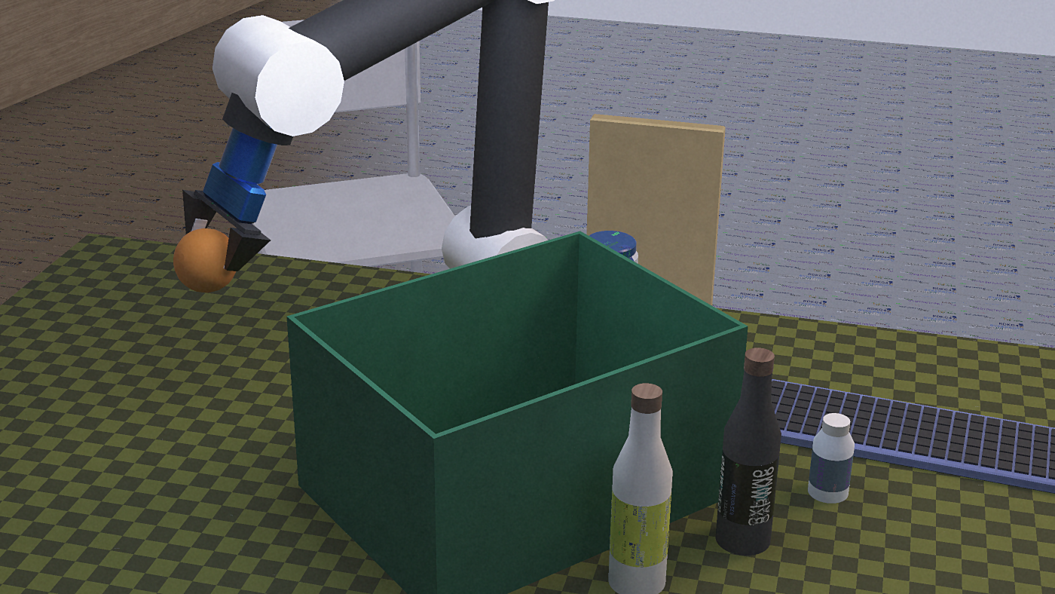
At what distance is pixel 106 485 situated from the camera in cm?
172.6

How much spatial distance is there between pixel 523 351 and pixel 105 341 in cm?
59.6

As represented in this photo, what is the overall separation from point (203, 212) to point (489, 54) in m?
0.408

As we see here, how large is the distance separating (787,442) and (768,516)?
0.224 meters

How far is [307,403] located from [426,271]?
2484 millimetres

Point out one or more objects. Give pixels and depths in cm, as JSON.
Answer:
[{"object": "keyboard", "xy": [922, 436], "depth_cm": 180.6}]

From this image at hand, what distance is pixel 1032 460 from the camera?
5.796ft

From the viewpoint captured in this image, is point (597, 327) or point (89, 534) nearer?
point (89, 534)

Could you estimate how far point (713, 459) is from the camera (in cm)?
167.3

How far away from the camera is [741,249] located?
4.272 meters

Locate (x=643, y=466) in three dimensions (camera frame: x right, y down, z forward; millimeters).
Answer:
(115, 168, 1486)

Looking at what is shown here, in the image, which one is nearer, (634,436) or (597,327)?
(634,436)

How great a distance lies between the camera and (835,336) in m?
2.065

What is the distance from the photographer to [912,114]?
5.281 metres

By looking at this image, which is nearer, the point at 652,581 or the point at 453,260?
the point at 652,581

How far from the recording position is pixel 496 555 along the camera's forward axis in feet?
5.000

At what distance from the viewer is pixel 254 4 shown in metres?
6.426

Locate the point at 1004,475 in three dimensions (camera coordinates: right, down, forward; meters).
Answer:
(0.553, 0.207, 1.739)
